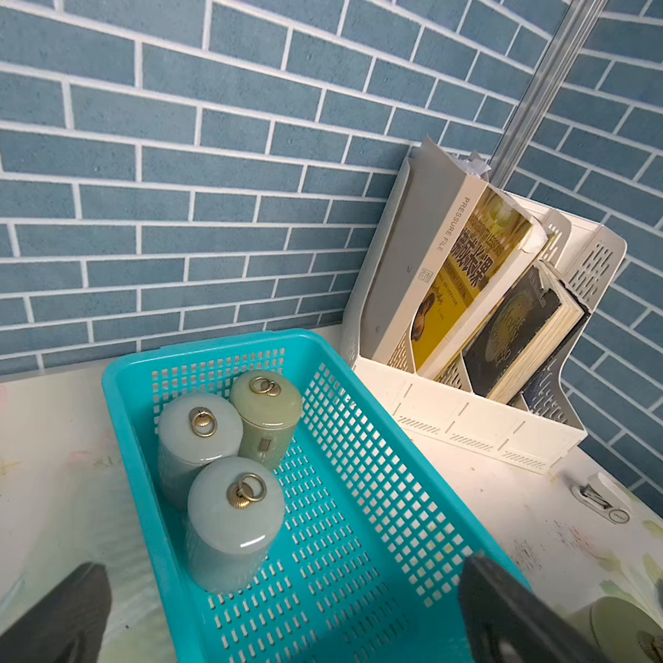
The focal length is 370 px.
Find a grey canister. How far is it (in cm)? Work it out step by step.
Position in the image: (201, 429)
Opposite edges: (160, 416), (210, 462)
Span in the image = sqrt((210 - 160)**2 + (462 - 416)**2) = 68 px
Physical span ~ 6.3 cm
Depth = focal length * physical span / span in the image = 370 * 6.3 / 68 = 34.3 cm
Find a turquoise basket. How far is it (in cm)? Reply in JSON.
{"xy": [352, 592], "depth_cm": 36.4}
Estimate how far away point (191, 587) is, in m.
0.334
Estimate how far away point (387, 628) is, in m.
0.349
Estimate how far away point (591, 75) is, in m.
0.571
